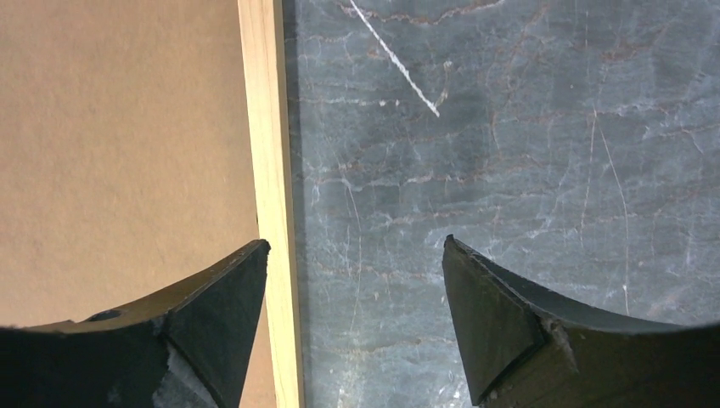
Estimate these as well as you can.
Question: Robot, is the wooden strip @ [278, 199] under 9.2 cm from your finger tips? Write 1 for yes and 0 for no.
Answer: 1

